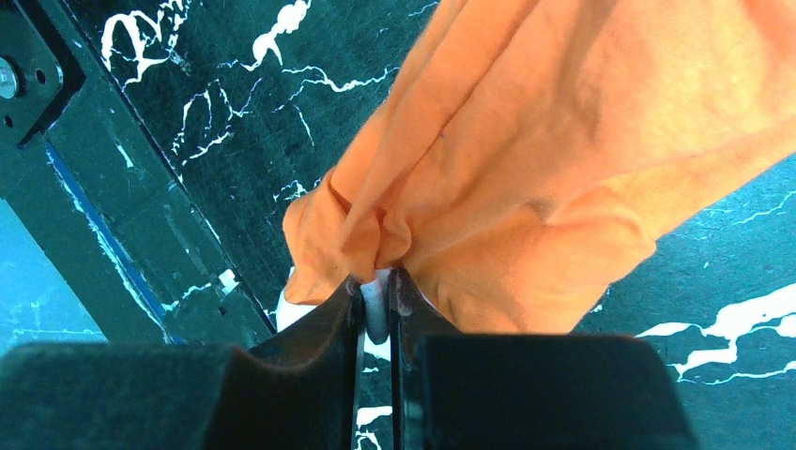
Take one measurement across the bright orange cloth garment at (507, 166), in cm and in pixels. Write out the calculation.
Real size: about 12.4 cm
Edges: (336, 166), (770, 166)
Size in pixels = 770 - 336 = 434 px
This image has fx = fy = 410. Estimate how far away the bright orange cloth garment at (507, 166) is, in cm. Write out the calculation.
Depth = focal length * real size / size in pixels = 410 * 12.4 / 434 = 11.7 cm
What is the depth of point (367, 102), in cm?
14.6
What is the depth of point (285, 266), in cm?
18.3
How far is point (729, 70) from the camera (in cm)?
9.3
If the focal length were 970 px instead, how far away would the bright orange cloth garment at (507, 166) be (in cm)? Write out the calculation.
Depth = focal length * real size / size in pixels = 970 * 12.4 / 434 = 27.7 cm
